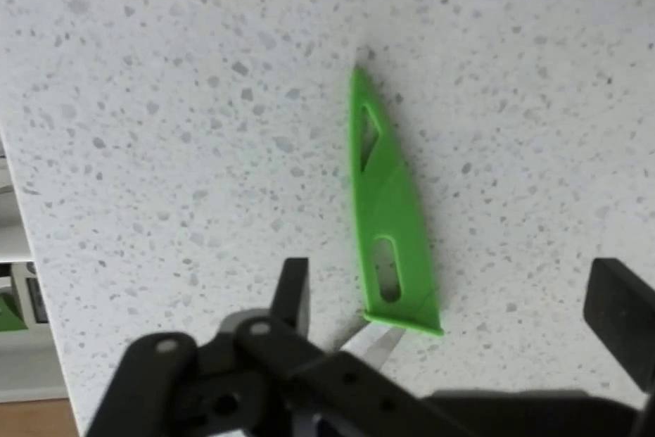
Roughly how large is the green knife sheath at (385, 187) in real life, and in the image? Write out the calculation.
Actual size ~ 8.9 cm
Edge pixels: (373, 84), (403, 328)
Size in pixels = sqrt((403 - 373)**2 + (328 - 84)**2) = 246 px
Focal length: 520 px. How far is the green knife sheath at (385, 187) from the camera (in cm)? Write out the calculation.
Distance from the camera = focal length * actual size / size in pixels = 520 * 8.9 / 246 = 18.8 cm
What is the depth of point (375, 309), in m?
0.195
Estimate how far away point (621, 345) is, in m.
0.141
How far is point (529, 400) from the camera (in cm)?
9.5
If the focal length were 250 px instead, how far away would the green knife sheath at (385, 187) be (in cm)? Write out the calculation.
Distance from the camera = focal length * actual size / size in pixels = 250 * 8.9 / 246 = 9.0 cm
